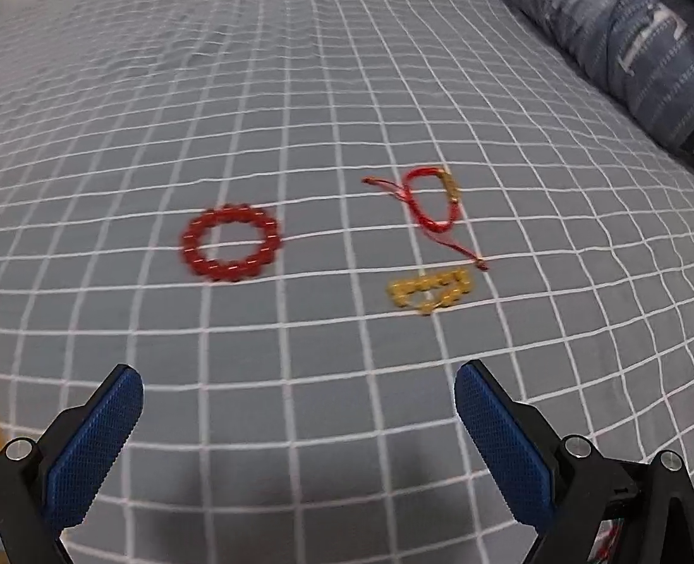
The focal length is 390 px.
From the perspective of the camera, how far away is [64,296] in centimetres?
23.5

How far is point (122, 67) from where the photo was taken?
0.455m

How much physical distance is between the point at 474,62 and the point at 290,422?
21.65 inches

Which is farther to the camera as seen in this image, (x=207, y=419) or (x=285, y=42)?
(x=285, y=42)

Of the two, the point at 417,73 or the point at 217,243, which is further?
the point at 417,73

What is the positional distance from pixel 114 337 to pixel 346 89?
36.9 cm

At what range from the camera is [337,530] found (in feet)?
0.585

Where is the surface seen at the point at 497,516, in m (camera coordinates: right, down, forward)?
(0.092, 0.137, 0.186)

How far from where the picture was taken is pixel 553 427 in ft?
0.711

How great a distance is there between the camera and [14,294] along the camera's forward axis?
0.750 ft

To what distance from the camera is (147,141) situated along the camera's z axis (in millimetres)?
348

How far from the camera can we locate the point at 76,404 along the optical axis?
196 mm

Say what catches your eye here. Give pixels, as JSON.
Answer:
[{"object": "red bead bracelet", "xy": [231, 253]}, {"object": "folded blue duvet", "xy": [636, 38]}, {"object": "red cord bracelet", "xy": [430, 205]}, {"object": "yellow bead bracelet", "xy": [430, 291]}]

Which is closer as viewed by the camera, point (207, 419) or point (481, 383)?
point (481, 383)

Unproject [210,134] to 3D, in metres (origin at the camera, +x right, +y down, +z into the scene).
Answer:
(-0.136, -0.150, 0.356)

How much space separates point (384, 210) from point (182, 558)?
278 mm

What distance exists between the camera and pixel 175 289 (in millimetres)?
248

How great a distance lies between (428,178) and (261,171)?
14.7 cm
